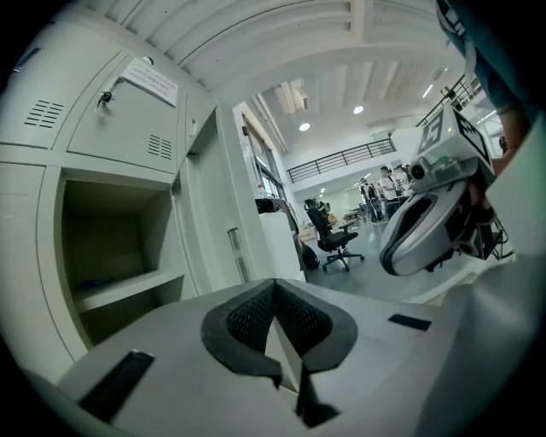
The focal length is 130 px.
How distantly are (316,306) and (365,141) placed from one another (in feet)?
24.911

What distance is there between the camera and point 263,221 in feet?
2.045

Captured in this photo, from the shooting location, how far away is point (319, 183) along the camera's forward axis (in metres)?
6.037

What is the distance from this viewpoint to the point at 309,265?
2.209m

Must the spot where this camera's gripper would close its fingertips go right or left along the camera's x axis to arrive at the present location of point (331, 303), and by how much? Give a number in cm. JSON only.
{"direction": "right", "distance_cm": 2.5}

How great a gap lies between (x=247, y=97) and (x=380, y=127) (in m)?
6.868

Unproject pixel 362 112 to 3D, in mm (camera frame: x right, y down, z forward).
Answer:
(4079, -4759, 4212)

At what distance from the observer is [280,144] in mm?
6205

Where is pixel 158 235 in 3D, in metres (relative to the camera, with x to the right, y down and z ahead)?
(-0.353, 0.060, 0.316)

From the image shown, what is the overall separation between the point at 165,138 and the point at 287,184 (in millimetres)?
6133

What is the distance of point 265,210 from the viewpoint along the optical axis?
0.701 meters

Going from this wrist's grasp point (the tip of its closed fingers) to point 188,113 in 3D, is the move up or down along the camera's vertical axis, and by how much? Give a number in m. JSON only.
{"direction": "up", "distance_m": 0.449}

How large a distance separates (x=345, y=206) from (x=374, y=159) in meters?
2.707

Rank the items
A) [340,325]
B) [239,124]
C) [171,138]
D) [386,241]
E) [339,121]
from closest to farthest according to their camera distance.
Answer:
[340,325]
[386,241]
[171,138]
[239,124]
[339,121]

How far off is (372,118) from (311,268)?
706.6cm

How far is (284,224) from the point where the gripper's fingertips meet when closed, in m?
0.876

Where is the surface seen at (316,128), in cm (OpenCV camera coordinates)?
(211.9, -423.5, 533.9)

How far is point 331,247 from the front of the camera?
6.301 feet

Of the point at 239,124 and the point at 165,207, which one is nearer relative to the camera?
the point at 165,207

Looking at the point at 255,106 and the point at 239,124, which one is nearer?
the point at 239,124

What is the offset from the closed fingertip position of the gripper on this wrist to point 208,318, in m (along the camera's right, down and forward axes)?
(-0.036, -0.008, -0.066)

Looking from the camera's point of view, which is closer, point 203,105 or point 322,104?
point 203,105

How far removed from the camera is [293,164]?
6.425 m

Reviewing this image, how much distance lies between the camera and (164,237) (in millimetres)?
300

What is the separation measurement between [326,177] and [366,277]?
5.485 m

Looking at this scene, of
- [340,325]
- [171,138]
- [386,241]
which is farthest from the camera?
[171,138]

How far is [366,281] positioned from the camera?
1.302 meters
